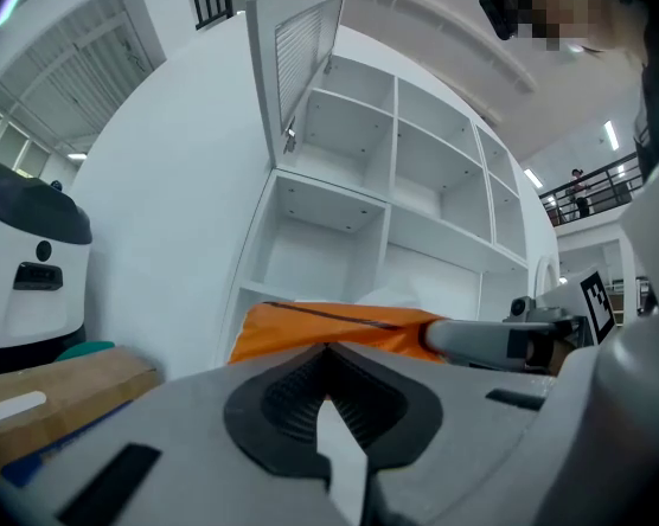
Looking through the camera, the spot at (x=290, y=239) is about 57.6 cm away.
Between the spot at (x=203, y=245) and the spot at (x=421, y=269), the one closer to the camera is the spot at (x=203, y=245).
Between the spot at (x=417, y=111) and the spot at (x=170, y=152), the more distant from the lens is the spot at (x=417, y=111).
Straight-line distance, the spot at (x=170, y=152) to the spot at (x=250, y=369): 92.3 cm.
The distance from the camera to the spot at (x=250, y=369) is 7.2 cm.
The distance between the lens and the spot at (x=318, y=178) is 36.3 cm.
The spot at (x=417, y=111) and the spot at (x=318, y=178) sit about 70.6 cm from each other.
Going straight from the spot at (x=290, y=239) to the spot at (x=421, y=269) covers 50.7 cm.
